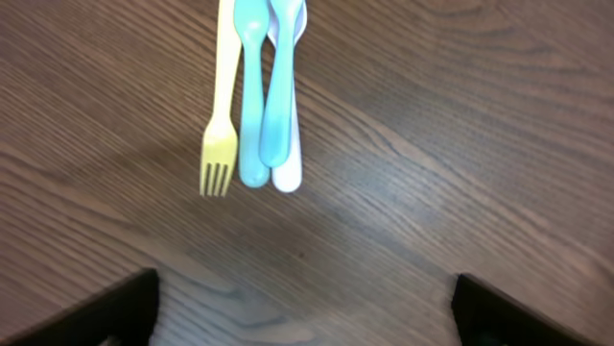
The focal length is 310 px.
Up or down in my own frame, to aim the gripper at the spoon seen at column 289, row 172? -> down
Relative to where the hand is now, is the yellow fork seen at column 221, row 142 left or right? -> left
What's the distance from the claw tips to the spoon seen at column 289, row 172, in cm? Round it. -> 14
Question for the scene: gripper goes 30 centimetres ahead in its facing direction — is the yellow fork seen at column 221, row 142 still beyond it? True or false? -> false
